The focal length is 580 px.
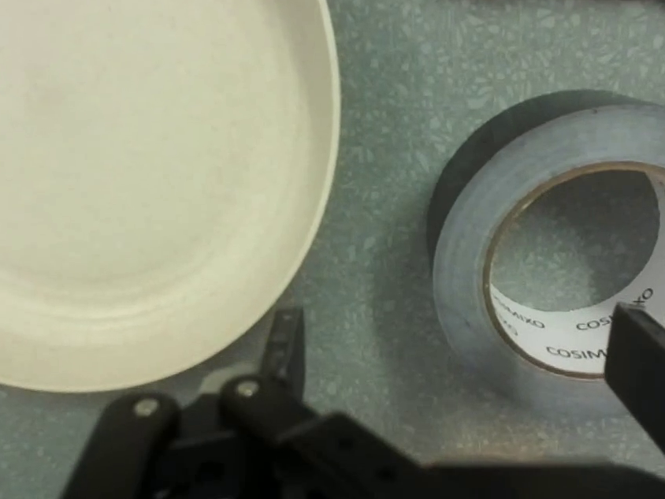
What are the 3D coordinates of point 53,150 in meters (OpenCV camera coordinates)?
(-0.121, -0.043, 0.253)

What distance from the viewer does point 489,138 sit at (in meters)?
0.210

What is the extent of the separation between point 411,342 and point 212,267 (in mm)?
100

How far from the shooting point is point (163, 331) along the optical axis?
0.867ft

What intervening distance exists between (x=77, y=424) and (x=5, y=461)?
0.055 m

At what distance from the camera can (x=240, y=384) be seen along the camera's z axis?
0.116 metres

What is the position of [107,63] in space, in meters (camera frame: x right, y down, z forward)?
(-0.091, -0.076, 0.237)

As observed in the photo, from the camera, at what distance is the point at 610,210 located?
0.791 feet

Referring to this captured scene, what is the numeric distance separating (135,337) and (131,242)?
0.044m

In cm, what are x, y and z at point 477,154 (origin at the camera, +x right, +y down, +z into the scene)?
(5.2, -3.4, 20.7)

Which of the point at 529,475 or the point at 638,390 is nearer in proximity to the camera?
the point at 529,475

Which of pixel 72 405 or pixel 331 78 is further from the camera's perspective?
pixel 72 405

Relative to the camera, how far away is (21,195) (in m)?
0.261

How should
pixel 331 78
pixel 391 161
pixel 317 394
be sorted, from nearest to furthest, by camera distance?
pixel 331 78 → pixel 391 161 → pixel 317 394

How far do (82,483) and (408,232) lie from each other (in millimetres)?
185

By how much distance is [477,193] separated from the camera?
0.191m

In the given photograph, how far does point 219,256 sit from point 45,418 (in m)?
0.148

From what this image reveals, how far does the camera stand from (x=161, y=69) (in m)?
0.236

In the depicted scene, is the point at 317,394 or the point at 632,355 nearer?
the point at 632,355

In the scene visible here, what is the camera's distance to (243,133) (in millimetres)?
241

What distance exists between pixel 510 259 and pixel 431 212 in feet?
0.148

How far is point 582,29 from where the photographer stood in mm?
218

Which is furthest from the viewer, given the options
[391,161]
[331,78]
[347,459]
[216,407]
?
[391,161]
